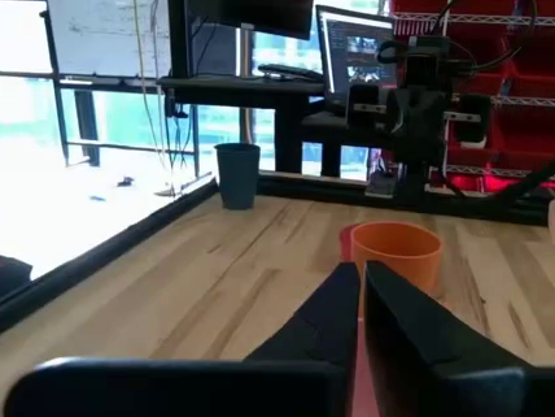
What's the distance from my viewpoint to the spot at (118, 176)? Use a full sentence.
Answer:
The camera is separated from the spot at (118, 176) by 3087 mm.
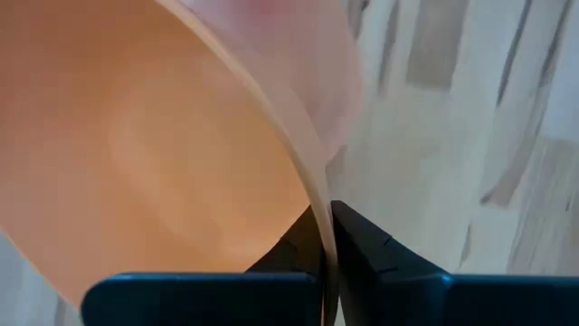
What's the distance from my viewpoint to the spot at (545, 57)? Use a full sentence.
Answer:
The camera is separated from the spot at (545, 57) by 266 mm.
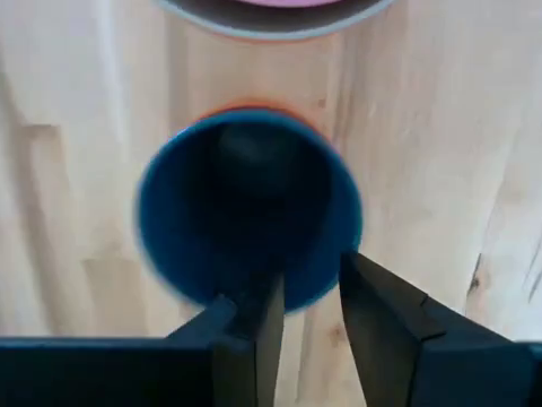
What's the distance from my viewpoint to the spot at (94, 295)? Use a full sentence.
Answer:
The camera is separated from the spot at (94, 295) by 299 mm.
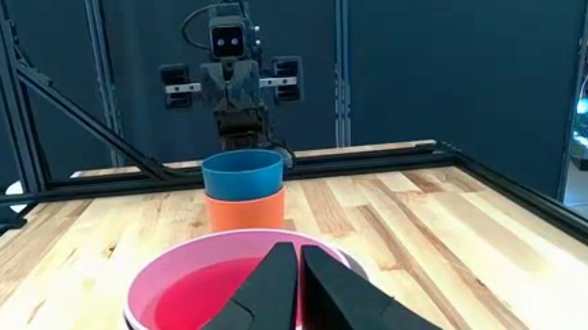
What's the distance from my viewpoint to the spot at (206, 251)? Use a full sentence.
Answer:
The camera is separated from the spot at (206, 251) by 345 mm.
